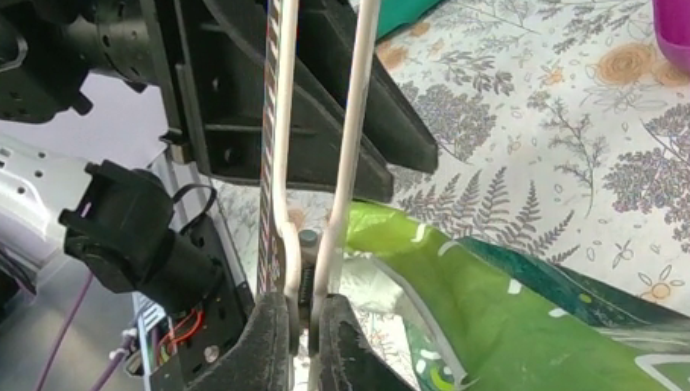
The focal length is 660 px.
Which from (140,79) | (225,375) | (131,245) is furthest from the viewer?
(131,245)

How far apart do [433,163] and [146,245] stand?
33.0 cm

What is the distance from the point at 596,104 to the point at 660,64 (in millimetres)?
47

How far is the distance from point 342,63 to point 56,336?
1.971ft

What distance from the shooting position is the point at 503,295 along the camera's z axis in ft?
0.587

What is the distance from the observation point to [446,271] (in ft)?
0.648

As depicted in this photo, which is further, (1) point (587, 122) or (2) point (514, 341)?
(1) point (587, 122)

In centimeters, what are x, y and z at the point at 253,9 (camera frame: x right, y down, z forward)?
(-3.4, -6.7, 24.0)

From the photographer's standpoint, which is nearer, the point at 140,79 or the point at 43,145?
the point at 140,79

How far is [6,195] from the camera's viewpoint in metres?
0.482

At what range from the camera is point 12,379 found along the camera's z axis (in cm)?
72.4

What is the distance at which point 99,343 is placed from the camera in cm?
66.0

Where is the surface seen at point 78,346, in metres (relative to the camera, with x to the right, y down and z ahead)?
(-0.286, 0.161, 0.682)

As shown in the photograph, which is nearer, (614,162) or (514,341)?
(514,341)

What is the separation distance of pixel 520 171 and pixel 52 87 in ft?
1.018

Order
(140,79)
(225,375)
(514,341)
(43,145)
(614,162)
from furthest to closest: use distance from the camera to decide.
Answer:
1. (43,145)
2. (614,162)
3. (140,79)
4. (514,341)
5. (225,375)

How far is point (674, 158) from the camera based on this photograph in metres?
0.408

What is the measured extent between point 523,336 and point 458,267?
0.116ft

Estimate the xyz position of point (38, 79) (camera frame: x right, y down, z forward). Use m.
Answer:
(-0.156, -0.059, 0.329)

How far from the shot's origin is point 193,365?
54.5 centimetres

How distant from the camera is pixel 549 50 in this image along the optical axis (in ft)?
1.750

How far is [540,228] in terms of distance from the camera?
434 mm

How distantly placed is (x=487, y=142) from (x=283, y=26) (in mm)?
395
